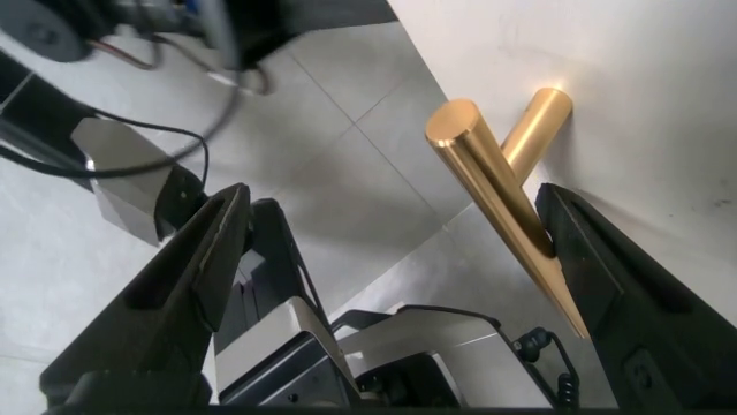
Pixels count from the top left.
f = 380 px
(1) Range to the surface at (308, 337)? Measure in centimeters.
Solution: 44.7 centimeters or so.
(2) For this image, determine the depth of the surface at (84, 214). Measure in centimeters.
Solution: Close to 63.9 centimeters.
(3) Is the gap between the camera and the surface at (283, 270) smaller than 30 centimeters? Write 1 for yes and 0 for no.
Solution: 0
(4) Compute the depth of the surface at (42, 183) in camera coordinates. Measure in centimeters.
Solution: About 59.6 centimeters from the camera.
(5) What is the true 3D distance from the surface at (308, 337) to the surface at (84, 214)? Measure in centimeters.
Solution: It's about 47.5 centimeters.
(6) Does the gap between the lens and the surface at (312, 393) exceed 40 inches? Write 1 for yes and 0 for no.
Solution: 0
